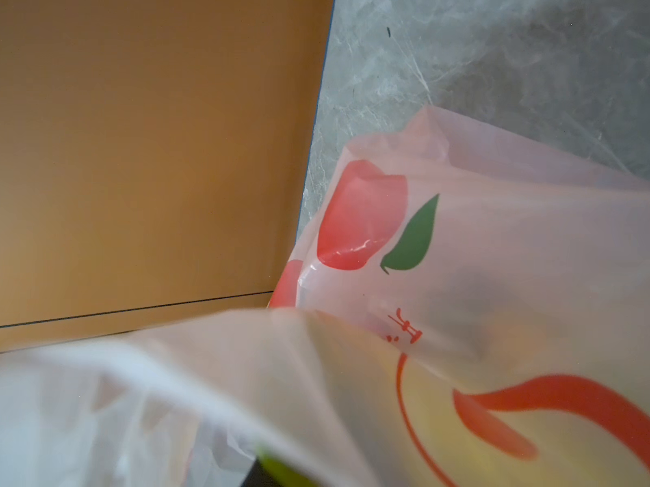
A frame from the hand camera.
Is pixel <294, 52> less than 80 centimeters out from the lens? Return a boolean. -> true
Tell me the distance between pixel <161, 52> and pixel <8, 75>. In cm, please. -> 14.4 centimeters or so.
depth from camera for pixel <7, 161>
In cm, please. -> 29.7 centimeters, roughly.
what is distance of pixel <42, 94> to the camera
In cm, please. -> It's about 29.4 centimeters away.
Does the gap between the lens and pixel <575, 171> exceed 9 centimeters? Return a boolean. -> true
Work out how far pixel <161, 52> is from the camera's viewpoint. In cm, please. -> I'd say 33.3 centimeters.
